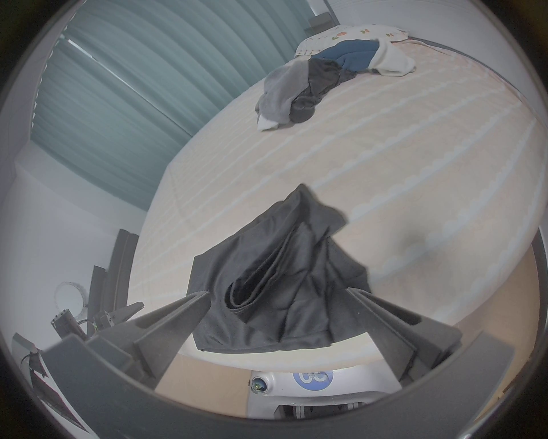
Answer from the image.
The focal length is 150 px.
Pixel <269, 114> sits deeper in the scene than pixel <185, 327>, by 250mm.
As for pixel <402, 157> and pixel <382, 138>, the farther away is pixel <382, 138>.
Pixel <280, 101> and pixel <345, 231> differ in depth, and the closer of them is pixel <345, 231>.
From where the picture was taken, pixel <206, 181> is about 460mm away.
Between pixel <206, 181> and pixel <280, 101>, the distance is 330mm.
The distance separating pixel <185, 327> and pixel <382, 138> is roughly 321mm.
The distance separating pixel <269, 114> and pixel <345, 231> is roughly 316mm.
